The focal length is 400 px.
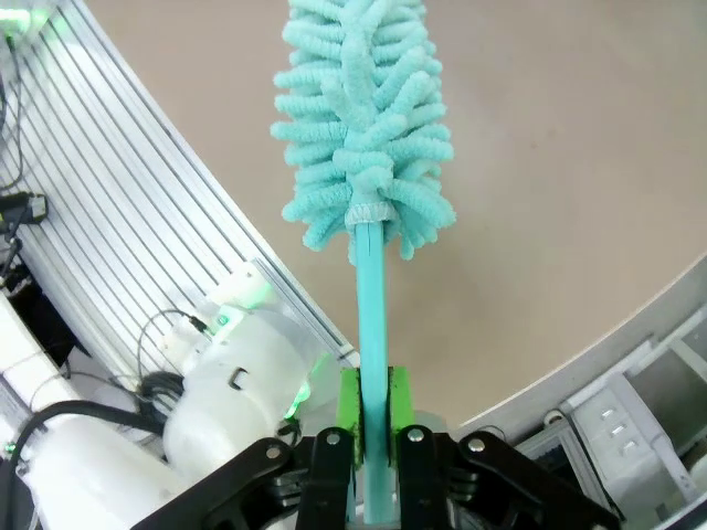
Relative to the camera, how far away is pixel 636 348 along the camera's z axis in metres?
1.262

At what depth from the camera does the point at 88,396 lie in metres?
0.627

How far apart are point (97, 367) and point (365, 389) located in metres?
0.742

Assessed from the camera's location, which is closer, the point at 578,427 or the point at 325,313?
the point at 325,313

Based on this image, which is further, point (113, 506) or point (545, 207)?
point (545, 207)

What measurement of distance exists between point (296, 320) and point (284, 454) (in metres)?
0.462

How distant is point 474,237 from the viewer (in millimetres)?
368

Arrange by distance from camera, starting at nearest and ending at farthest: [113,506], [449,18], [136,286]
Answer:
1. [113,506]
2. [449,18]
3. [136,286]

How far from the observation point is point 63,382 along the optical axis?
563 millimetres

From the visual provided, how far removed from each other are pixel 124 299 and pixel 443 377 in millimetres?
521

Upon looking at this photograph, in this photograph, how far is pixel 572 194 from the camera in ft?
1.120

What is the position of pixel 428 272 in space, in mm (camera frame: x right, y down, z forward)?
(74, -2, 384)

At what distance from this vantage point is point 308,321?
55.7cm

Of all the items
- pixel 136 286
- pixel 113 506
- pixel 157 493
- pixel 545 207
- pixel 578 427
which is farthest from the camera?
pixel 578 427

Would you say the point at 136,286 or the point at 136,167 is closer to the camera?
the point at 136,167

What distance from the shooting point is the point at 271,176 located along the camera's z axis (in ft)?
1.206

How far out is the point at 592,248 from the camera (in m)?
0.356

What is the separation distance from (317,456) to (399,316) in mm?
313

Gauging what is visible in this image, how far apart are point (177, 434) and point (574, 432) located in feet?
4.559

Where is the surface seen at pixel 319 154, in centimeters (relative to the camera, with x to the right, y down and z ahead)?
(-1.1, -4.0, 12.9)

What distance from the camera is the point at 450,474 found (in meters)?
0.095

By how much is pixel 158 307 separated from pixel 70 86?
0.406 m

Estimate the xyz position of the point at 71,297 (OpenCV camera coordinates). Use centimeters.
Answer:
(-52.4, 4.3, 61.2)
